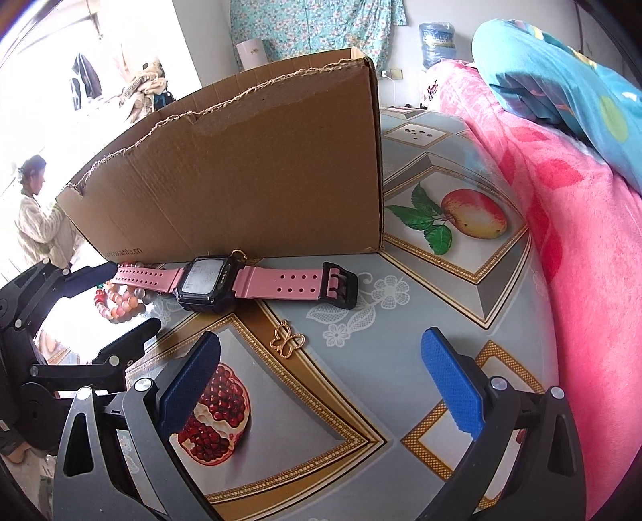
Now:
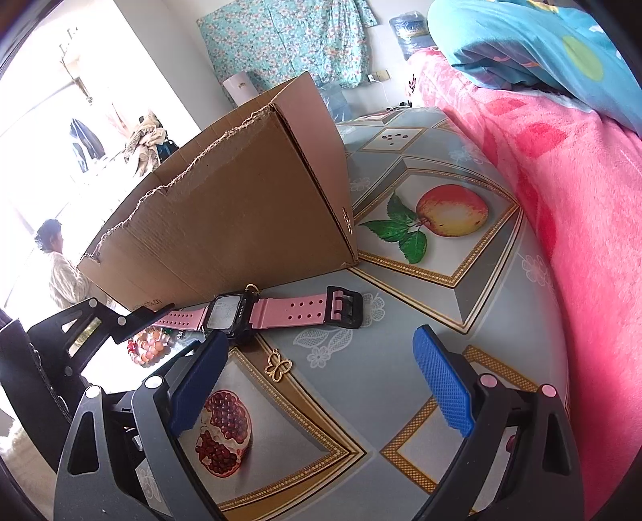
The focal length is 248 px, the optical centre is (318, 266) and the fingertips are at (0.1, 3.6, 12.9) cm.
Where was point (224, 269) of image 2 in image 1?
[231, 226]
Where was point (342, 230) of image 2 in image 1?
[381, 206]
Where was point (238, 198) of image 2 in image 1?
[285, 146]
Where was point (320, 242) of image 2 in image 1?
[355, 214]
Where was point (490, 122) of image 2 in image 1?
[512, 145]
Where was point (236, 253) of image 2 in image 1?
[252, 209]
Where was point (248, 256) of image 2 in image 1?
[265, 216]
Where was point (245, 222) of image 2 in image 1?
[277, 176]
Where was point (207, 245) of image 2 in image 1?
[221, 194]
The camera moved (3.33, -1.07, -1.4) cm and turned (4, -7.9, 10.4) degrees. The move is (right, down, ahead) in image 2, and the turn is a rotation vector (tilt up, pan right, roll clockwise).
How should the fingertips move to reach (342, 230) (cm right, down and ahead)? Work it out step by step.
In image 1: (381, 206)
Lens distortion: small
Without the rotation = (381, 206) rotated by (-4, 7.9, -10.4) degrees = (407, 208)
Parallax in x = 407 - 342 = 65 px
Pixels from centre = 407 - 318 = 89 px
Depth = (focal length · move right - pixels from centre · move ahead) / parallax = (248 · 3.33 - 89 · (-1.4)) / 65 = (825.84 - (-124.6)) / 65 = 950.44 / 65 = 14.6 cm
Right of the camera = (x - centre x) · depth / focal length = (342 - 318) · 14.6 / 248 = 1.4 cm
Down from the camera = (y - centre y) · depth / focal length = (230 - 266) · 14.6 / 248 = -2.1 cm
From the fingertips = (right, down, depth) - fingertips = (1.4, -2.1, 14.6) - (0.1, 3.6, 12.9) = (1.3, -5.7, 1.7) cm
Would closing now pinch that exact spot? no
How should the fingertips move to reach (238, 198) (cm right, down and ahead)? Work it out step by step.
In image 1: (285, 146)
Lens distortion: small
Without the rotation = (285, 146) rotated by (-4, 7.9, -10.4) degrees = (301, 173)
Parallax in x = 301 - 238 = 63 px
Pixels from centre = 301 - 318 = -17 px
Depth = (focal length · move right - pixels from centre · move ahead) / parallax = (248 · 3.33 - (-17) · (-1.4)) / 63 = (825.84 - 23.8) / 63 = 802.04 / 63 = 12.7 cm
Right of the camera ≈ -4.3 cm
Down from the camera ≈ -3.7 cm
From the fingertips = (right, down, depth) - fingertips = (-4.3, -3.7, 12.7) - (0.1, 3.6, 12.9) = (-4.4, -7.3, -0.2) cm
Would closing now pinch that exact spot? no
